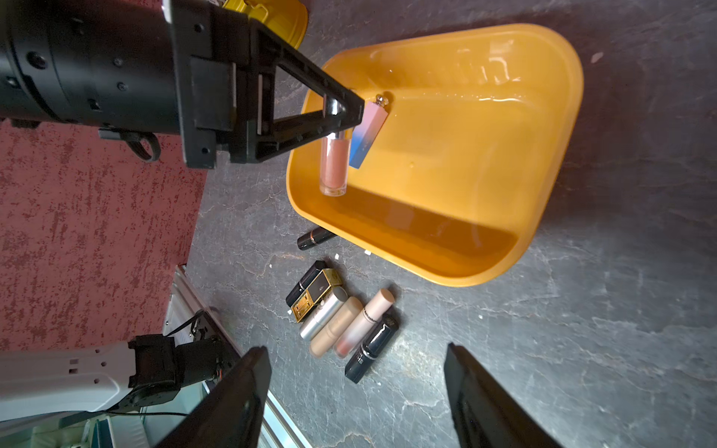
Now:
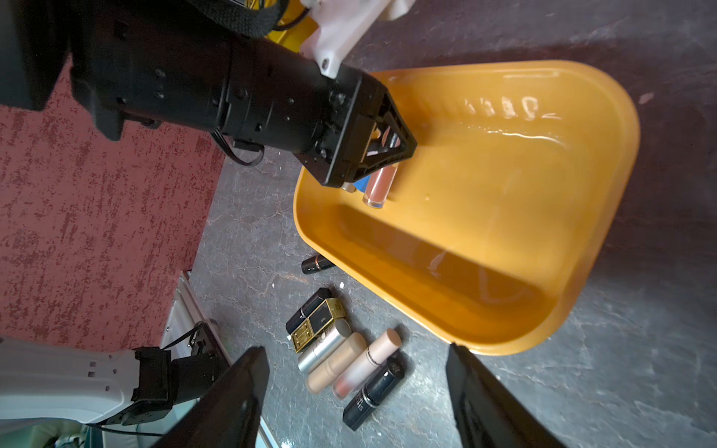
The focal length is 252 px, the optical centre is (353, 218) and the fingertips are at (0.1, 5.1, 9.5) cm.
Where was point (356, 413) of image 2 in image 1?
[357, 366]
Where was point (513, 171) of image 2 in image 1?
[487, 133]
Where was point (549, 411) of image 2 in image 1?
[524, 337]
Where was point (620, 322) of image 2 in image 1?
[579, 254]
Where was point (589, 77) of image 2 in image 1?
[543, 36]
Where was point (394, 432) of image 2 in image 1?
[392, 379]
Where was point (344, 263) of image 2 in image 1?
[340, 230]
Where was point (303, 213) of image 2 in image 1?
[296, 189]
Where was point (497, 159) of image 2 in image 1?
[473, 124]
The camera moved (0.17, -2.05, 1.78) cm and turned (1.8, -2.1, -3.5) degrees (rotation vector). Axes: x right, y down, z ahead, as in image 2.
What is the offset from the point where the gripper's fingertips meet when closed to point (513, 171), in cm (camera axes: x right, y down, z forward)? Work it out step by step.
Match in image 1: (487, 133)
Lens distortion: small, but non-square pixels can throw off triangulation
Depth by eye: about 20.1 cm
Right of the camera: about 12.8 cm
Down from the camera: about -3.5 cm
From the fingertips = (right, down, depth) - fingertips = (12.8, -3.5, 20.1) - (0.1, 5.1, 9.5) = (12.7, -8.6, 10.6) cm
If I closed now, would that point be between the fingertips? no
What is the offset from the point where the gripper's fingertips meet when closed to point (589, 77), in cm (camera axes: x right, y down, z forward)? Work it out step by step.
Match in image 1: (543, 36)
Lens distortion: small
Corrected for the turn = (543, 36) rotated by (-1.8, 2.1, 3.5) degrees = (564, 55)
Disparity in x = 564 - 589 = -25 px
Pixels from centre = 564 - 353 = 211 px
Depth = (focal length * move right - pixels from centre * move ahead) / disparity = (252 * 0.17 - 211 * 1.78) / (-25) = (42.84 - 375.58) / (-25) = -332.74 / (-25) = 13.3 cm
Right of the camera: about 12.5 cm
Down from the camera: about -7.0 cm
From the fingertips = (right, down, depth) - fingertips = (12.5, -7.0, 13.3) - (0.1, 5.1, 9.5) = (12.4, -12.1, 3.8) cm
If I closed now, would that point be between the fingertips? no
